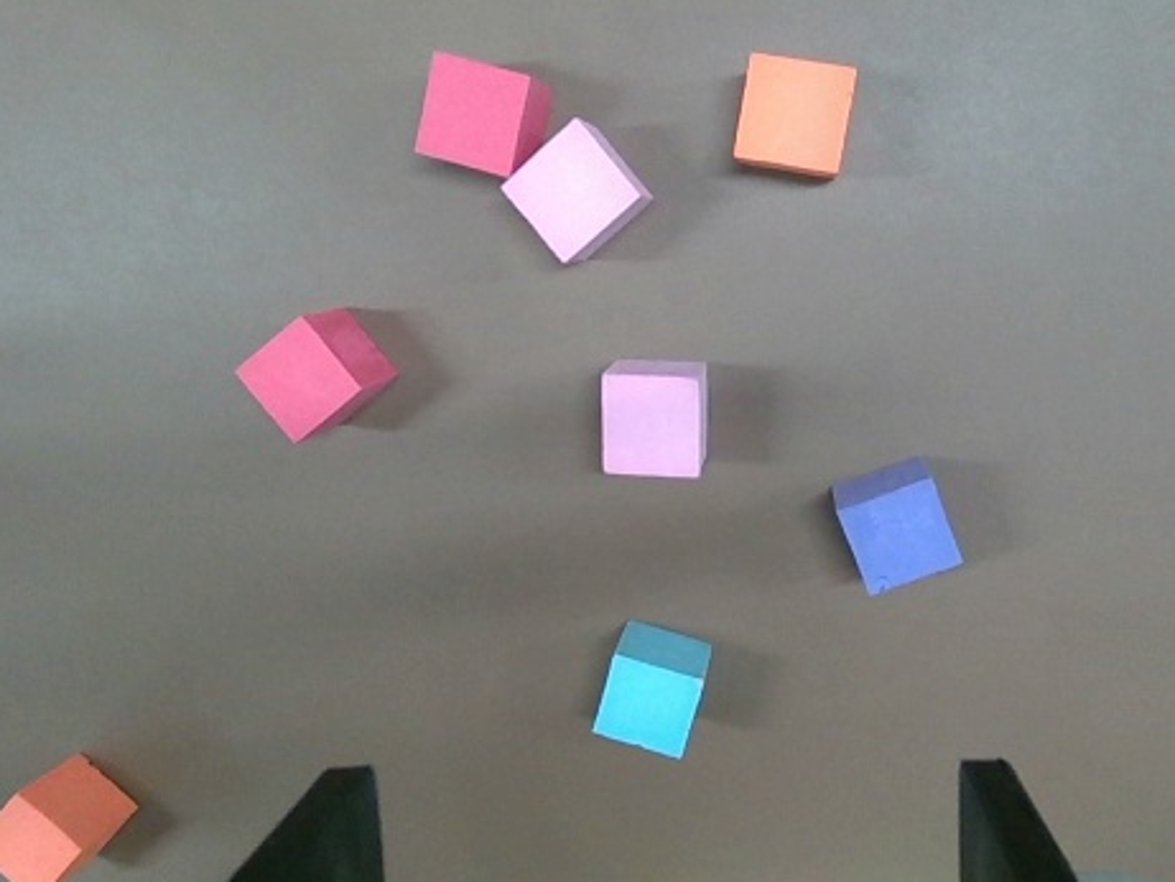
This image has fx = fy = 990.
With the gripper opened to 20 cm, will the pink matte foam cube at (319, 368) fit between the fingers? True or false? true
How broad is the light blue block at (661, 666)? 6.3 cm
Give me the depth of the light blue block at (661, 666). 63.8 cm
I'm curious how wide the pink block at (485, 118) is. 7.2 cm
